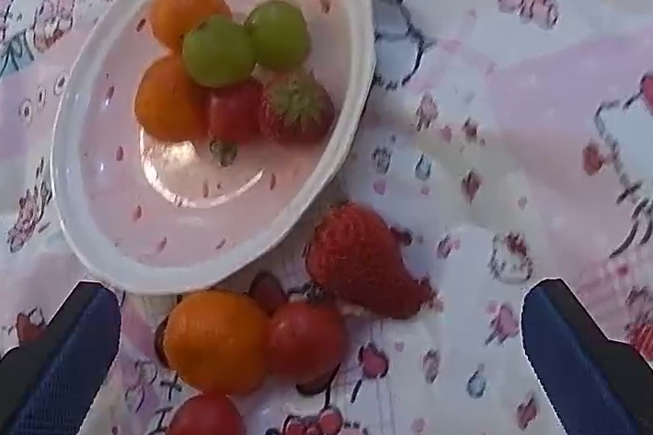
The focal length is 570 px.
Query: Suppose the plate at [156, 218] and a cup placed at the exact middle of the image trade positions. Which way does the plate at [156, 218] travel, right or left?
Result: Right
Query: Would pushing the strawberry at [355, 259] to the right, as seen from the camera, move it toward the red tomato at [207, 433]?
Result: No
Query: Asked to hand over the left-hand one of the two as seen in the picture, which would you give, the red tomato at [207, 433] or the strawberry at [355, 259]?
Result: The red tomato
